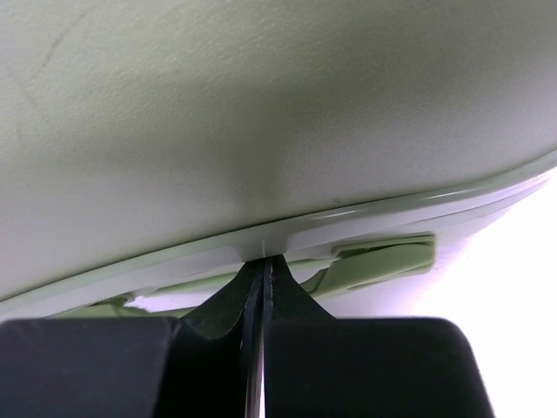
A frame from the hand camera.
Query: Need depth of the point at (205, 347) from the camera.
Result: 1.7 in.
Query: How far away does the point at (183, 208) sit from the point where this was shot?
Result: 4.0 in.
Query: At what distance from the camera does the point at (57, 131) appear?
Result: 3.0 in.
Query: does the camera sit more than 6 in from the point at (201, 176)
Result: Nope.
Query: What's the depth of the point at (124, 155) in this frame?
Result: 3.3 in.
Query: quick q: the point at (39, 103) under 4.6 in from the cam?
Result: Yep.
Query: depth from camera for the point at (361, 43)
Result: 2.8 in.
